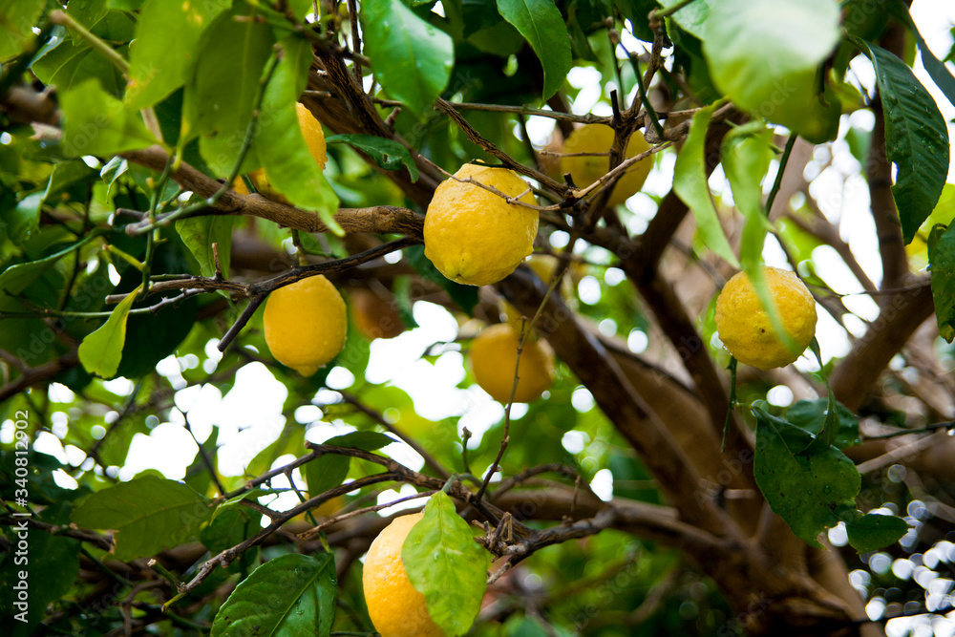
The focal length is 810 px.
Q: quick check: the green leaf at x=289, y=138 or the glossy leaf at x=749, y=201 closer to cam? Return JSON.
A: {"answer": "glossy leaf"}
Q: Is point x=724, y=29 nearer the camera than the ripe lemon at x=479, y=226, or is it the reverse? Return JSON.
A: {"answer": "point x=724, y=29"}
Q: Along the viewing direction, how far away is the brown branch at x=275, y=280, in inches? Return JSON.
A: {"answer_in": 21.1}
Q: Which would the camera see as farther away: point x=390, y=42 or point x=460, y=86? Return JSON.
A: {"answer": "point x=460, y=86"}
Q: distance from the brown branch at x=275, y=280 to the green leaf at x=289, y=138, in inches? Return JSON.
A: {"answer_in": 5.8}
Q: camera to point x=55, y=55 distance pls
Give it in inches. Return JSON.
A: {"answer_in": 24.2}
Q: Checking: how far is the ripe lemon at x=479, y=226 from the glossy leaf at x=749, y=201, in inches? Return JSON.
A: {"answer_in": 7.8}
